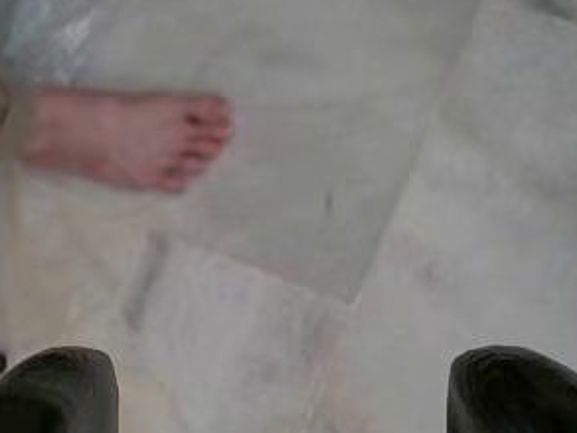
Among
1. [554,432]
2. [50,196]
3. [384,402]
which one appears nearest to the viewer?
[554,432]

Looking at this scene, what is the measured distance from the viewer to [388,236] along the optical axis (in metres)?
0.68

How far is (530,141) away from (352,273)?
6.95 inches

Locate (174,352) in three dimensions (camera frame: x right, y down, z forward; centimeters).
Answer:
(-10.2, 12.3, 70.5)

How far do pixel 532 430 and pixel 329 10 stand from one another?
0.70m

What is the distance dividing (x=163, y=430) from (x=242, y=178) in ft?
0.77

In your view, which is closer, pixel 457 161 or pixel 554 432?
pixel 554 432

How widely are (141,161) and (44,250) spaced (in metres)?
0.14

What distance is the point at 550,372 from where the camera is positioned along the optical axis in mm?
86

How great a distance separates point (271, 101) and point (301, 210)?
107 mm

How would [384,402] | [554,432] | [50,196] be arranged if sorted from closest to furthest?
[554,432], [384,402], [50,196]

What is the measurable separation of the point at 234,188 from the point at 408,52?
0.19 m

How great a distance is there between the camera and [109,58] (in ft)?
2.64

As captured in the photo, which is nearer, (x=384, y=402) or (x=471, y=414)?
(x=471, y=414)

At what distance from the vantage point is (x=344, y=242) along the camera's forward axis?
0.69 meters

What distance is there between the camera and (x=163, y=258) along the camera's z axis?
0.73 metres

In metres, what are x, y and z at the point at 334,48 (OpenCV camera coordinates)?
(0.040, -0.146, 0.736)

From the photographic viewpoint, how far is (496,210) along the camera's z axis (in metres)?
0.66

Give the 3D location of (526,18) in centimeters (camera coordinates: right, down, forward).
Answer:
(19.4, -15.9, 69.7)

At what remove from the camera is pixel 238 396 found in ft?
2.23

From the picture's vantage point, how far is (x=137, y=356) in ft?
2.34

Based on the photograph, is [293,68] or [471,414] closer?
[471,414]

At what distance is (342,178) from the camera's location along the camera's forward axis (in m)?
0.70
